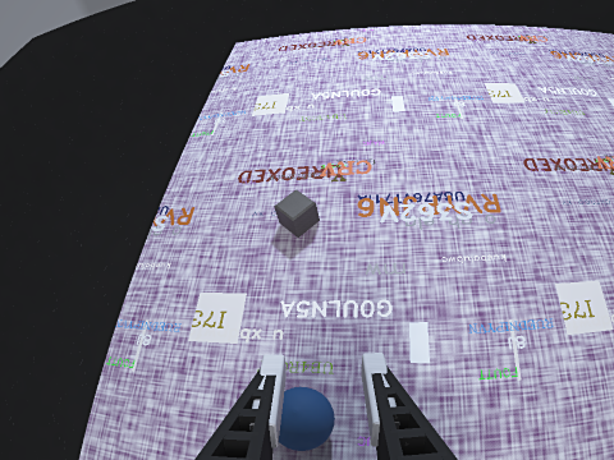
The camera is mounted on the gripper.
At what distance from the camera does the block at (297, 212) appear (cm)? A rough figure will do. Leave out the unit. 33
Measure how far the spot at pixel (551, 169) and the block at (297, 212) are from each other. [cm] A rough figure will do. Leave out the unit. 25
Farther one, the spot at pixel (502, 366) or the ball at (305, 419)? spot at pixel (502, 366)
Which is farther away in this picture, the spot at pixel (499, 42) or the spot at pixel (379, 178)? spot at pixel (499, 42)
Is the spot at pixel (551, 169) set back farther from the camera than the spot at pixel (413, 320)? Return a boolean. true
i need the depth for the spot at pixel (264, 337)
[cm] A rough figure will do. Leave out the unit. 29
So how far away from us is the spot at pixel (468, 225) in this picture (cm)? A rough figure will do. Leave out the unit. 33
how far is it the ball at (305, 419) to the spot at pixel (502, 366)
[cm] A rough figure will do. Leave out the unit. 14
